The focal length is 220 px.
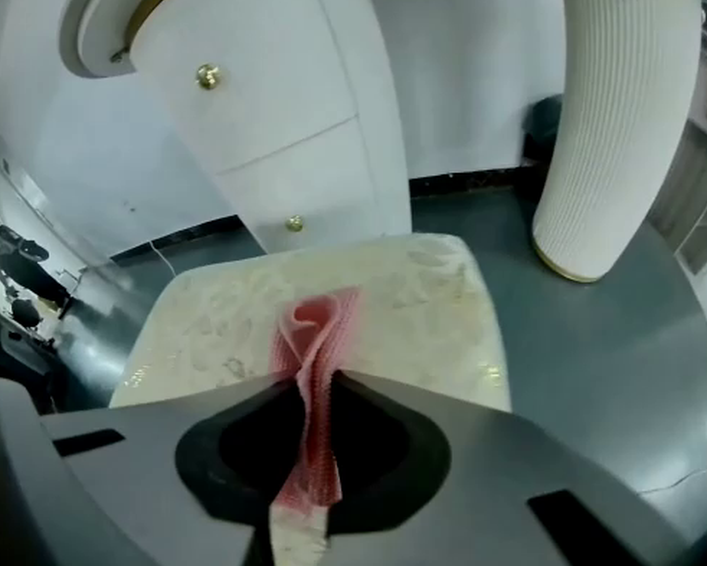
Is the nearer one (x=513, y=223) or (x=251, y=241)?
(x=513, y=223)

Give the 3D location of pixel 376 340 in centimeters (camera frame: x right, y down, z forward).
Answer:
(1.4, 3.5, 13.1)

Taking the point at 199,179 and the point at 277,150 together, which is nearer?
the point at 277,150

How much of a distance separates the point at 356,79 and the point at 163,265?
5.044 ft

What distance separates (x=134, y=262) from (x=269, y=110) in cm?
201.8

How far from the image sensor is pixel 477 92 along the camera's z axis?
0.49 meters

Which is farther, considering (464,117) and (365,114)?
(464,117)

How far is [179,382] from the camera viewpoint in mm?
131

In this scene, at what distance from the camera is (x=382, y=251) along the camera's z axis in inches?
6.34

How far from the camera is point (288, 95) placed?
6.81 inches

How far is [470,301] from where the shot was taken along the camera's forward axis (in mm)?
132

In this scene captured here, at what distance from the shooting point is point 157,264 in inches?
44.19

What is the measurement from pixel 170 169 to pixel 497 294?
1.40m

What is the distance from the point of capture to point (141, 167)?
2.305ft

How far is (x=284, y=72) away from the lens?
0.15 m

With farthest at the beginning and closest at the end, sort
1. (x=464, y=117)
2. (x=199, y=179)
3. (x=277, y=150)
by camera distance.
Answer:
1. (x=199, y=179)
2. (x=464, y=117)
3. (x=277, y=150)

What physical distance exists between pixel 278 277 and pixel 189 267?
1.18 meters

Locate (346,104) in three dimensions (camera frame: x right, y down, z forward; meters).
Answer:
(-0.002, -0.208, 0.207)

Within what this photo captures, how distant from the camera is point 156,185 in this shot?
79.8 centimetres

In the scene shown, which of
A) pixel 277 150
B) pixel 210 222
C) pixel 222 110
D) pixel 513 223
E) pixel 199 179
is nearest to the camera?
pixel 222 110

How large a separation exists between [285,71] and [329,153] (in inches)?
4.35

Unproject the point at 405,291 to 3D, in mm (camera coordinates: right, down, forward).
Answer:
(33, 6, 139)

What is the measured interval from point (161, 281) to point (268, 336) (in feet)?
4.59
